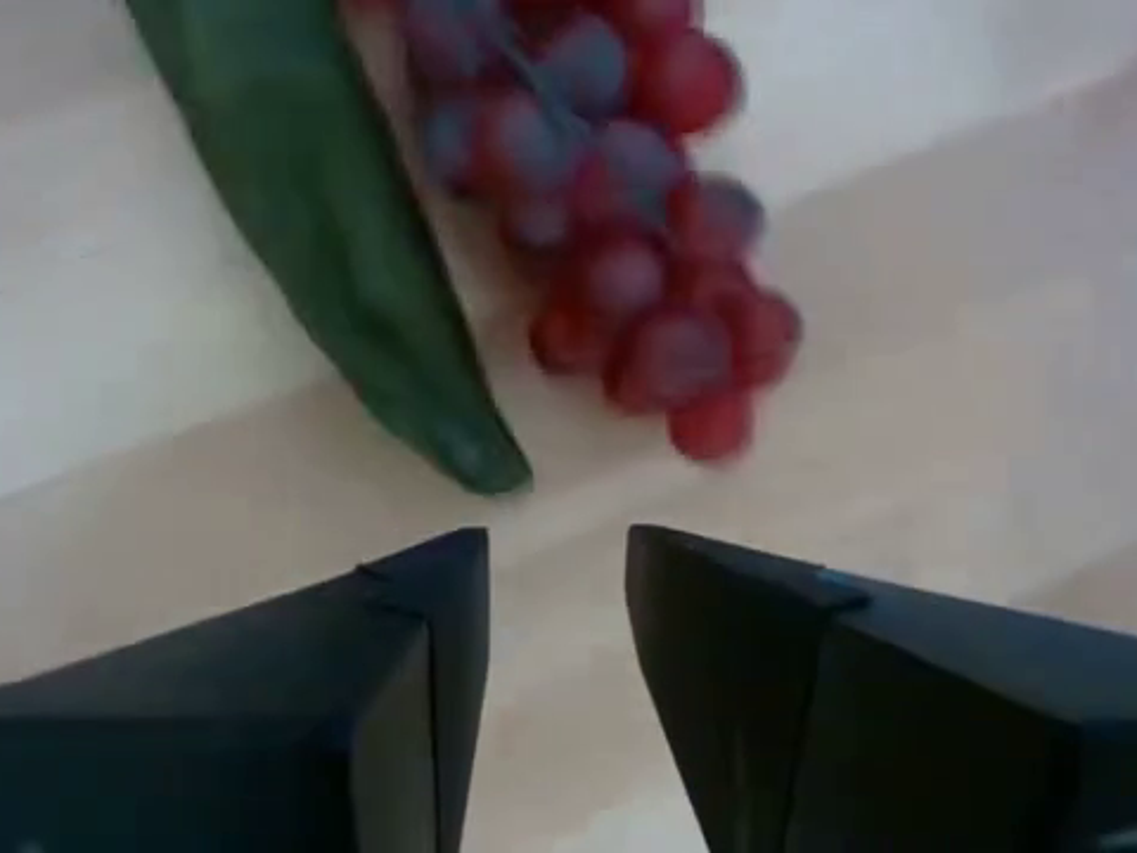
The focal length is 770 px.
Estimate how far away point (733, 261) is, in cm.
15.4
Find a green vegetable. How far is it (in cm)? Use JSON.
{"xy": [257, 62], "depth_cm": 13.5}
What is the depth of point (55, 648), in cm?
16.4
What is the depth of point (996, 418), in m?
0.23
